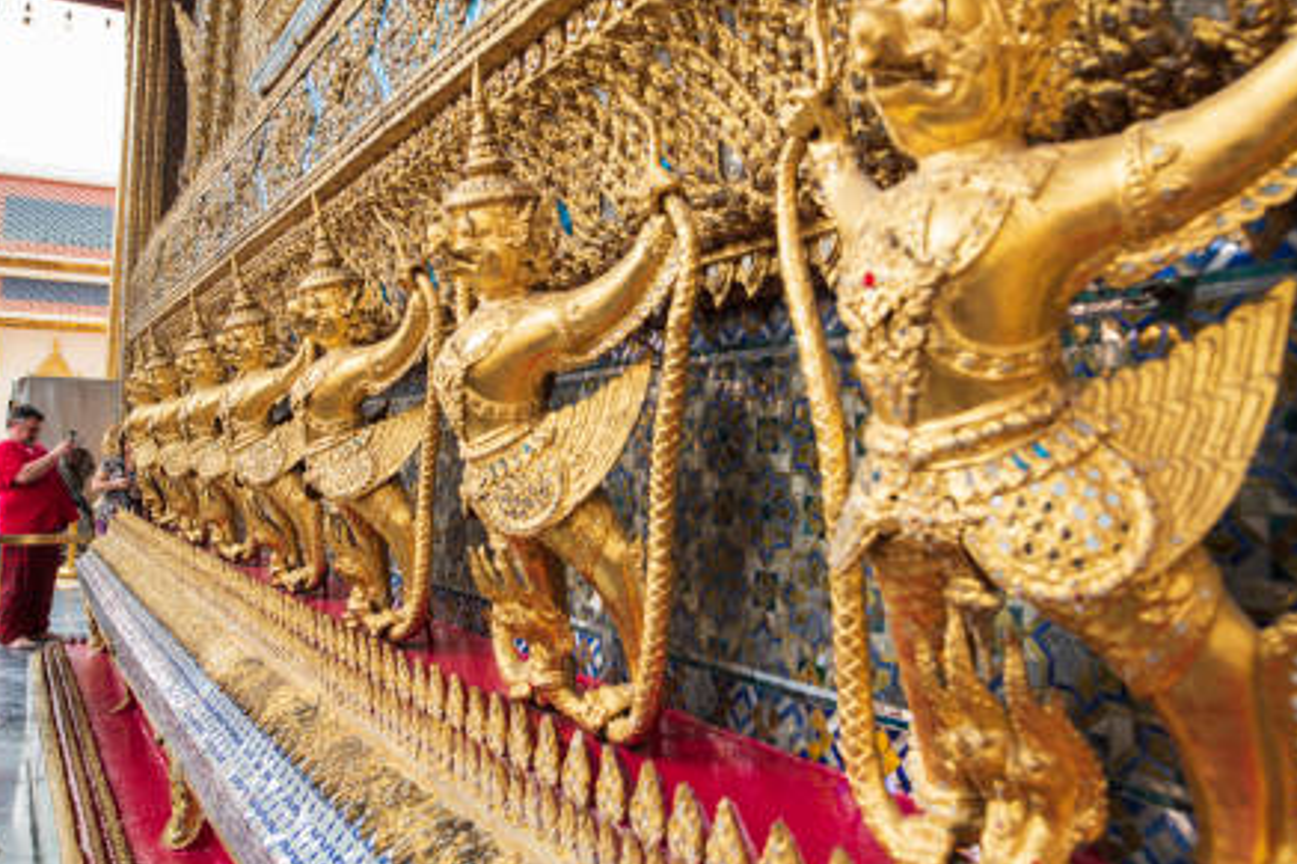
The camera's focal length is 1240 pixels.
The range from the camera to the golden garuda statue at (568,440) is 6.1 ft.
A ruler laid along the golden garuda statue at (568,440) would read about 3.3 ft.
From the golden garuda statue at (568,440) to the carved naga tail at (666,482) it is 0.6 ft.
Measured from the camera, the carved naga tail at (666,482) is 5.7 ft away.
